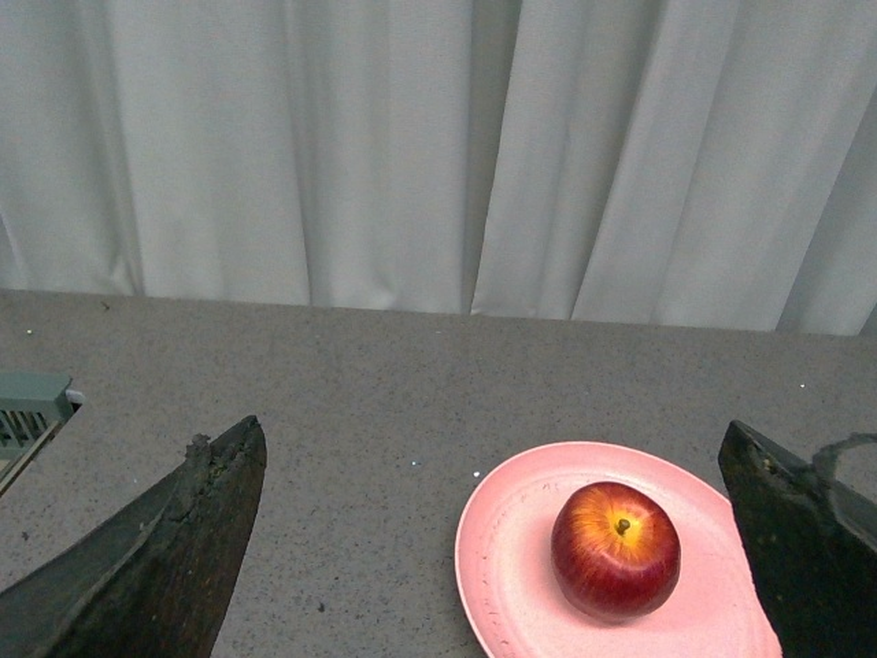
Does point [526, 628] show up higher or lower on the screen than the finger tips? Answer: Lower.
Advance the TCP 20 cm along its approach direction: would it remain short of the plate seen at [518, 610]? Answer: Nope.
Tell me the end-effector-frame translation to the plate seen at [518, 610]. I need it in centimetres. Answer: Right: 4.4 cm, down: 27.1 cm and forward: 14.3 cm.
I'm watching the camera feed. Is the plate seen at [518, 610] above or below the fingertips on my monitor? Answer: Below.
